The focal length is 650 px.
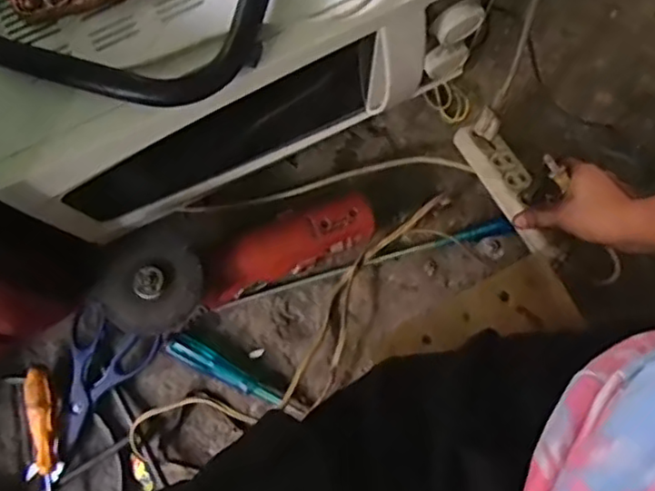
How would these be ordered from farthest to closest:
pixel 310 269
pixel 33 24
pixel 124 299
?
pixel 310 269
pixel 124 299
pixel 33 24

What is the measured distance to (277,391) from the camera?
705 millimetres

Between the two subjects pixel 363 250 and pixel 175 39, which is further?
pixel 363 250

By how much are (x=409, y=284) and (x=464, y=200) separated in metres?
0.116

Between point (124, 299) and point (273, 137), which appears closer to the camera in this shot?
point (124, 299)

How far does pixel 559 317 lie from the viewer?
55.6 cm

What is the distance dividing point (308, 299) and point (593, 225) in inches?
12.22

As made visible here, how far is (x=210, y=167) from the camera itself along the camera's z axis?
0.773 m

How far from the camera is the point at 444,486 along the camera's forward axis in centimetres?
34.4

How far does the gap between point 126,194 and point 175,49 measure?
0.911ft

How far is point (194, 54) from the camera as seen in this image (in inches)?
19.14

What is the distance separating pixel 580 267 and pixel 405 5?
1.082ft

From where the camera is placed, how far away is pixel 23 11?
0.493 metres

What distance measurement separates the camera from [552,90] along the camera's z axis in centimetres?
75.7

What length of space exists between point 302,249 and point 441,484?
0.369 m

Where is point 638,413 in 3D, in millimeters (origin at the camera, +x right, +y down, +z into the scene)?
(148, 80, 310)

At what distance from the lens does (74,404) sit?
2.270 ft

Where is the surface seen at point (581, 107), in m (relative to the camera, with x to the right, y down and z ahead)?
(0.296, -0.160, 0.751)

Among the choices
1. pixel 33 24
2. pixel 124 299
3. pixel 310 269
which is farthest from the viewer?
pixel 310 269

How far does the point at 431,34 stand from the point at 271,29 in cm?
16.5

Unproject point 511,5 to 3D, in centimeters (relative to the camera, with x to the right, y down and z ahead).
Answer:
(22.6, -29.5, 79.5)

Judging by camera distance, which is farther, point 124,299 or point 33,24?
point 124,299

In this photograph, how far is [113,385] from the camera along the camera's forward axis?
69.3cm
